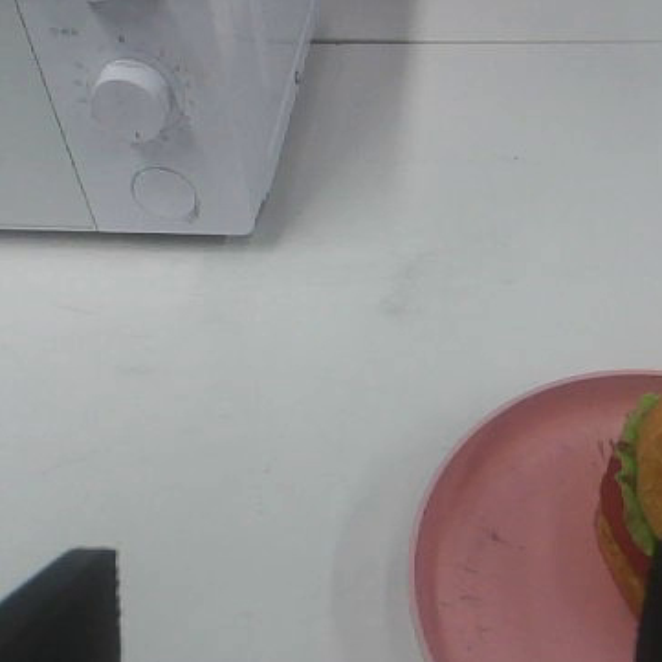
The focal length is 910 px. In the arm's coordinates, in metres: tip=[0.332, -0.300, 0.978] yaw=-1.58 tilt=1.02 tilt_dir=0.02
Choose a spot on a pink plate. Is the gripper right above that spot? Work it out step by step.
Pink plate: pixel (508, 595)
Spot straight below the gripper: below the image
Gap right in the image: about 0.050 m
Gap up in the image: about 0.114 m
Image right, in the arm's axes = (cos(yaw), sin(yaw)) = (cos(-1.58), sin(-1.58)) = (-0.009, -1.000)
Image up, in the arm's axes = (-sin(yaw), cos(yaw)) = (1.000, -0.009)
Move = gap right * image right + gap up * image up = 0.050 * (-0.009, -1.000) + 0.114 * (1.000, -0.009) = (0.114, -0.051) m
Goal = tip + move = (0.332, -0.300) + (0.114, -0.051) = (0.446, -0.351) m
Length of the move = sqrt(0.114^2 + (-0.051)^2) = 0.125 m
Lined up (within 0.02 m)? 0.125 >= 0.02, so no
